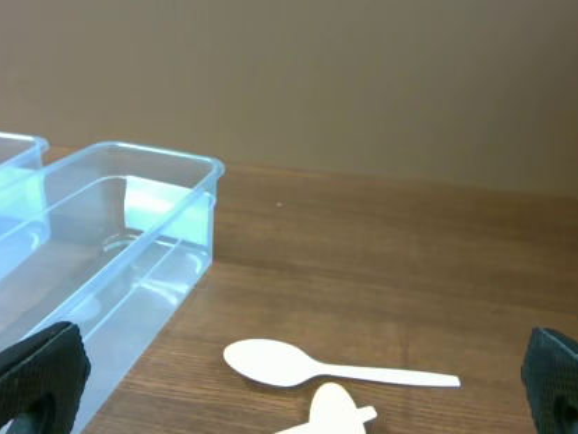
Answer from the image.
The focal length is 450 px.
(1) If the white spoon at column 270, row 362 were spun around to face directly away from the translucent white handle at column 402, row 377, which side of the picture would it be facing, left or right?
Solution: Left.
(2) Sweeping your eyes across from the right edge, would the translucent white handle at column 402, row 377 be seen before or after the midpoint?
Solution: Before.
